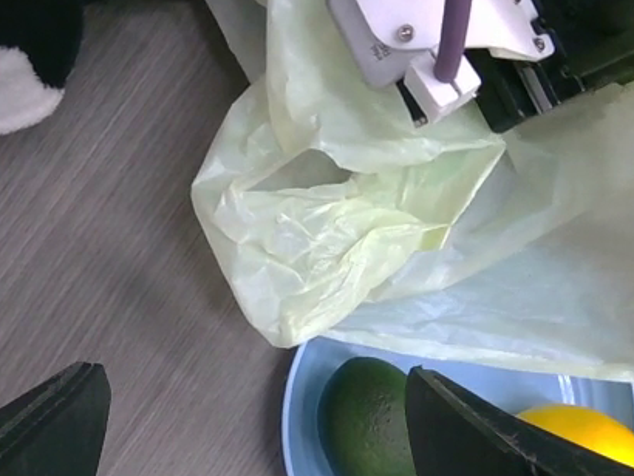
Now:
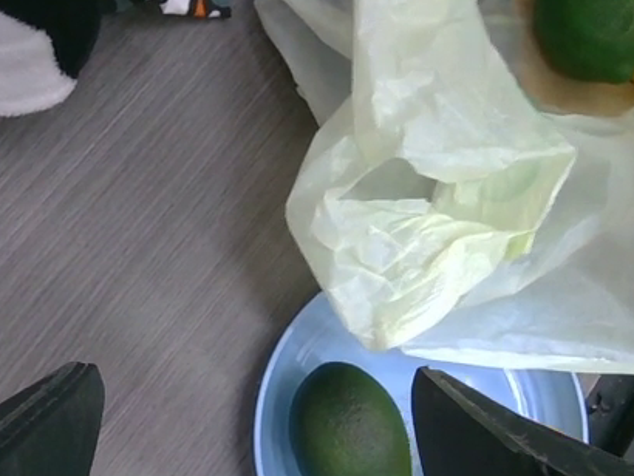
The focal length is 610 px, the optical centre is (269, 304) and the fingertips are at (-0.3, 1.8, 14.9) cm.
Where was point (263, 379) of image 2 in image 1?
[288, 380]
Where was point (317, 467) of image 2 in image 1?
[348, 470]
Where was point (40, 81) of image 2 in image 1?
[23, 97]
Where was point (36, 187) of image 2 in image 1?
[42, 196]
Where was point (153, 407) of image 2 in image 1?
[180, 410]
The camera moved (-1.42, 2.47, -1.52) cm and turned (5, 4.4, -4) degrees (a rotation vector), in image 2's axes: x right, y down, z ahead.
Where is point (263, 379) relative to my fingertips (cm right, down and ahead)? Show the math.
Same point in image 1: (288, 380)
Lens distortion: small
Corrected for the turn = (288, 380) rotated by (-5, -4.4, 4) degrees = (234, 434)
Disparity in y = 434 − 379 = 55 px
Pixels from centre = 434 − 304 = 130 px
Depth = (focal length × move down − pixels from centre × move ahead) / disparity = (610 × 2.47 − 130 × (-1.52)) / 55 = (1506.7 − (-197.6)) / 55 = 1704.3 / 55 = 31.0 cm
Right of the camera = (x − centre x) × depth / focal length = (263 − 269) × 31.0 / 610 = -0.3 cm
Down from the camera = (y − centre y) × depth / focal length = (379 − 304) × 31.0 / 610 = 3.8 cm
From the fingertips = (right, down, depth) − fingertips = (-0.3, 3.8, 31.0) − (-0.3, 1.8, 14.9) = (0.0, 2.0, 16.1) cm
If I closed now, would that point be between the fingertips? no
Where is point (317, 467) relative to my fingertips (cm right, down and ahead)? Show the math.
Same point in image 1: (348, 470)
Lens distortion: small
Corrected for the turn = (348, 470) rotated by (-5, -4.4, 4) degrees = (288, 531)
Disparity in y = 531 − 467 = 64 px
Pixels from centre = 531 − 304 = 227 px
Depth = (focal length × move down − pixels from centre × move ahead) / disparity = (610 × 2.47 − 227 × (-1.52)) / 64 = (1506.7 − (-345.04)) / 64 = 1851.74 / 64 = 28.9 cm
Right of the camera = (x − centre x) × depth / focal length = (317 − 269) × 28.9 / 610 = 2.3 cm
Down from the camera = (y − centre y) × depth / focal length = (467 − 304) × 28.9 / 610 = 7.7 cm
From the fingertips = (right, down, depth) − fingertips = (2.3, 7.7, 28.9) − (-0.3, 1.8, 14.9) = (2.6, 5.9, 14.0) cm
If I closed now, would that point be between the fingertips? no
